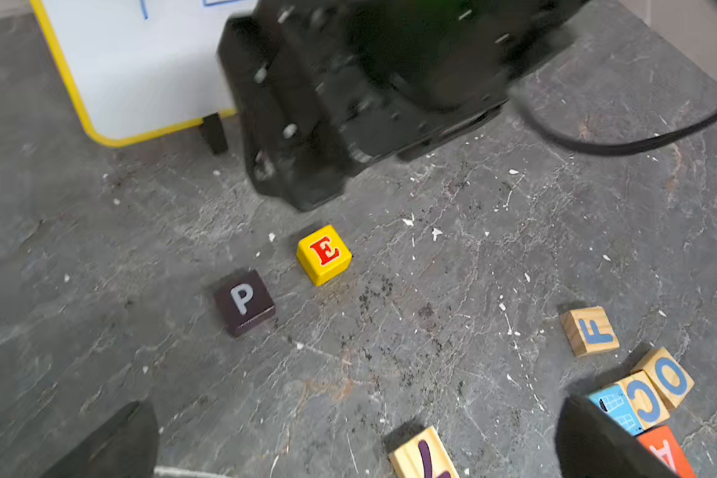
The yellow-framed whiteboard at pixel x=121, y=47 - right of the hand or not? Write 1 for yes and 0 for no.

0

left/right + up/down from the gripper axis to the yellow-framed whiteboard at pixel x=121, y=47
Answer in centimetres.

Left 15.8 centimetres; up 4.1 centimetres.

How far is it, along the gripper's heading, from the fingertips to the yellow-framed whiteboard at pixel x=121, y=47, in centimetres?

23.1 centimetres.

